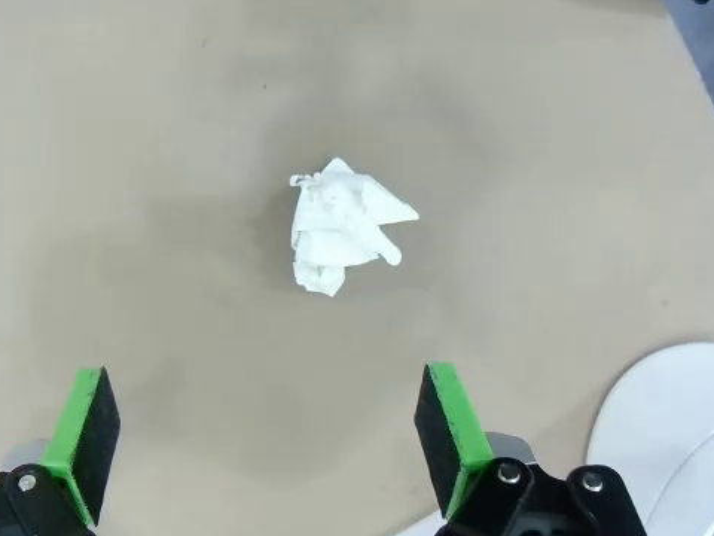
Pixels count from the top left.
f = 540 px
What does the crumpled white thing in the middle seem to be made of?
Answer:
Thin paper, like tissue
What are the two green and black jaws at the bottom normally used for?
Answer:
They are normally used for gripping and picking up objects.
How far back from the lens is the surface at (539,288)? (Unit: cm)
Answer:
Approximately 30.1cm.
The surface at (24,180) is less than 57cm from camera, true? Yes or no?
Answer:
Yes.
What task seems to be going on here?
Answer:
A gripper seems to be getting ready to pick up a crumpled white tissue or piece of paper.
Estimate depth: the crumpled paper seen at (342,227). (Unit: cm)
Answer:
Approximately 24.9cm.
